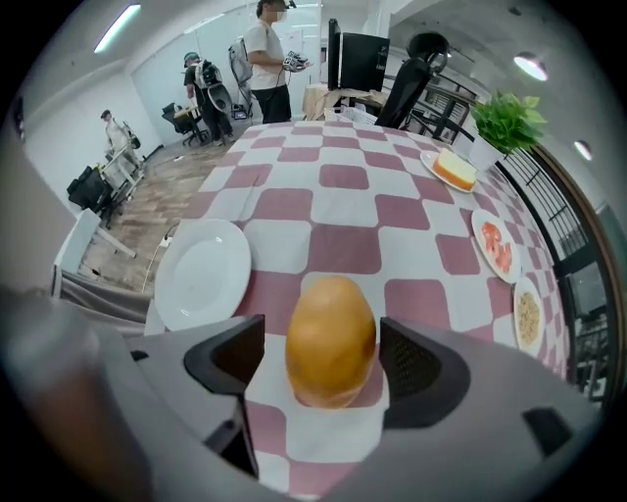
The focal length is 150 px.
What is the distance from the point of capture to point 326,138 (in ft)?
1.04

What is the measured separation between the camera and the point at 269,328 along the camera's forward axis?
0.14 meters

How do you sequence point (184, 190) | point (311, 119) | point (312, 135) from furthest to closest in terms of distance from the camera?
point (184, 190), point (311, 119), point (312, 135)

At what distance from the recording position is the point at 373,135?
0.34 meters

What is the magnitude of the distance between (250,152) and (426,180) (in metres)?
0.39

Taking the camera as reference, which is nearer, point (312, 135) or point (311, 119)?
point (312, 135)

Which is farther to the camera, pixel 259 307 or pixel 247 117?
pixel 247 117

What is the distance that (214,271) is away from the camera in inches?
6.26

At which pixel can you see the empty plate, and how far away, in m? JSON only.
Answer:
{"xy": [201, 275], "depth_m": 0.156}

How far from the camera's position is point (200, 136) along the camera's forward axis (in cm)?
210.2

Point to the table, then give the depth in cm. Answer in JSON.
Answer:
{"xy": [343, 176], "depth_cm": 24.2}

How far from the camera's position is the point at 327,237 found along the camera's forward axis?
0.18m

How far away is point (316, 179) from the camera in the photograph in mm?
238

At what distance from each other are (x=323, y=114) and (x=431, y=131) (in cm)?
101.6

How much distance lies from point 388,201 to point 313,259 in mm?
151

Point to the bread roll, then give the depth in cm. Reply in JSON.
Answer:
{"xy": [331, 328], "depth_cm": 5.9}

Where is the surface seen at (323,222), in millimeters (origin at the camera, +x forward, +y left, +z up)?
(196, -8, 33)

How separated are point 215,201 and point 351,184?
236 millimetres

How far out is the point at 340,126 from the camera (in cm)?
36.0

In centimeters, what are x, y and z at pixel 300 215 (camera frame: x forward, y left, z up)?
(20.2, 2.5, 4.4)
